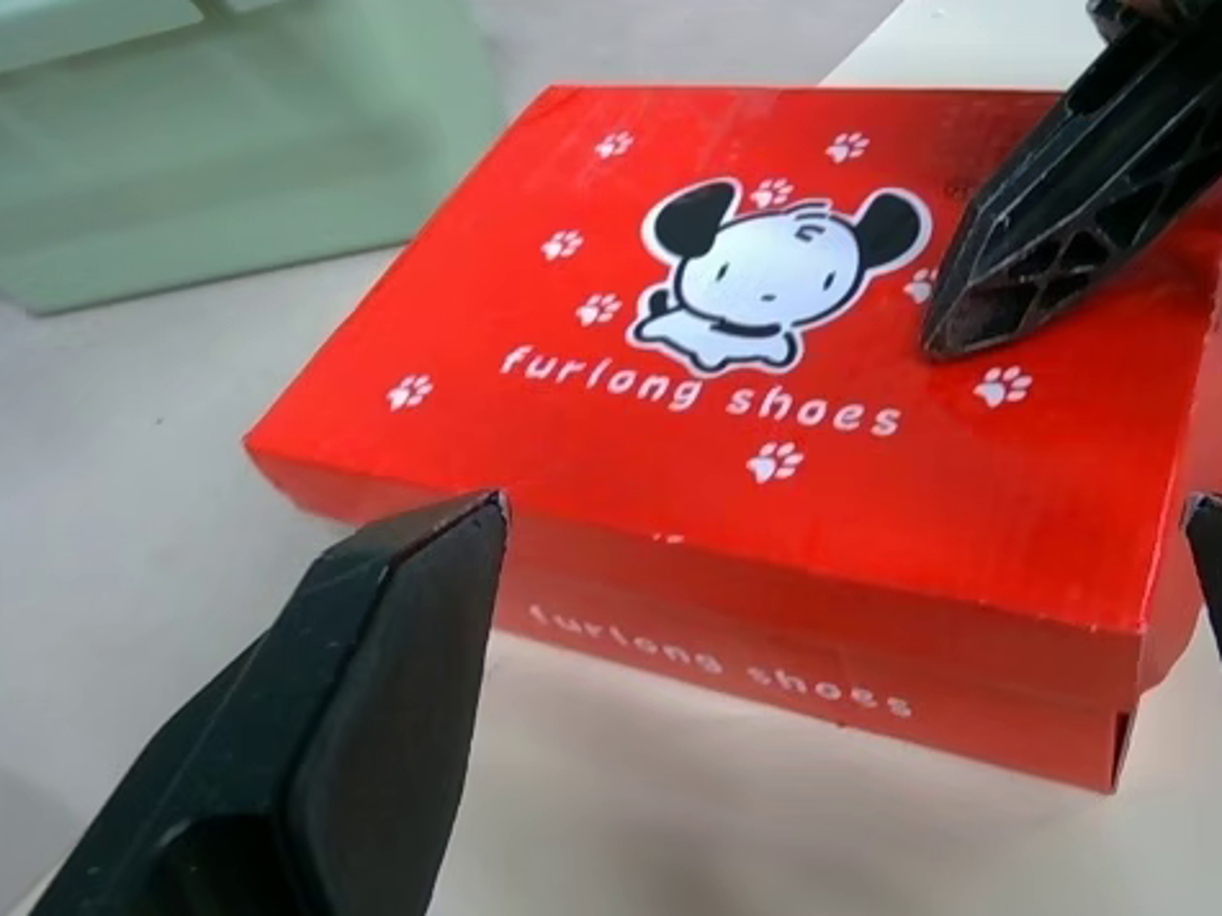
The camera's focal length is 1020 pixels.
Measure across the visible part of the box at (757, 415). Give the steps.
Physical span ≈ 15.8 cm
Edge pixels: (685, 677), (847, 92)
Span in pixels = √((847 - 685)² + (677 - 92)²) = 607 px
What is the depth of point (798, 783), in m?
0.23
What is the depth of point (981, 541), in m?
0.17
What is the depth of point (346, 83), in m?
0.36
